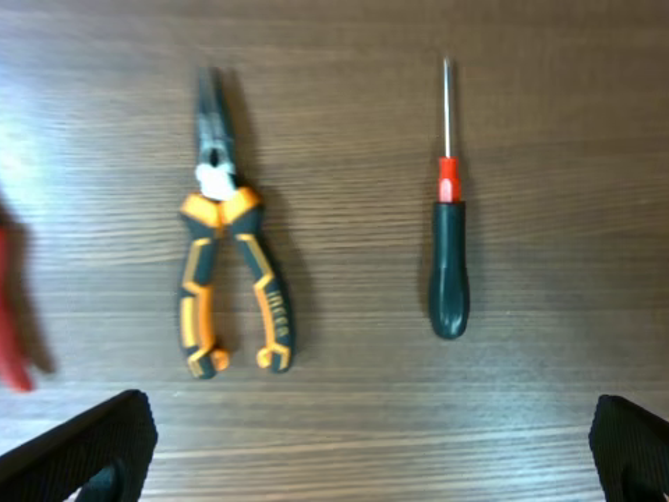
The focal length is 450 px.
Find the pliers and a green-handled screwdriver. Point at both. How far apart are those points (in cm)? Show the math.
Pliers: pixel (225, 207), depth: about 23.2 cm
Green-handled screwdriver: pixel (450, 293), depth: about 24.5 cm
Gap across the image: about 12.7 cm
Depth gap = 24.5 - 23.2 = 1.3 cm
Distance = sqrt(gap across the image^2 + depth gap^2) = sqrt(12.7^2 + 1.3^2) = 12.8 cm
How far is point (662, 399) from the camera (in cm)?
28.3
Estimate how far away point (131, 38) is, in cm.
23.2
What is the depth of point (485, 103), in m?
0.244
